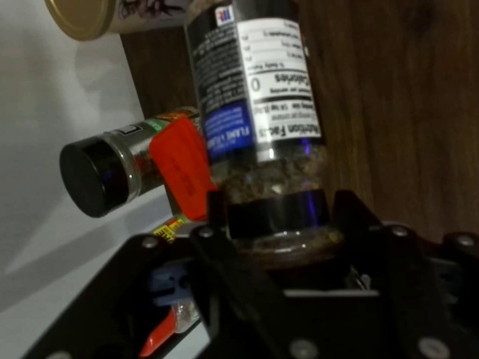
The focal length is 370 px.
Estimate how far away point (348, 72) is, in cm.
22.6
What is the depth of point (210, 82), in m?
0.147
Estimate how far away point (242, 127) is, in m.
0.138
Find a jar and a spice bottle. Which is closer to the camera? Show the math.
Jar: at (86, 18), depth ≈ 20.9 cm
Spice bottle: at (259, 115), depth ≈ 13.7 cm
Depths: 13.7 < 20.9
Closer to the camera: spice bottle
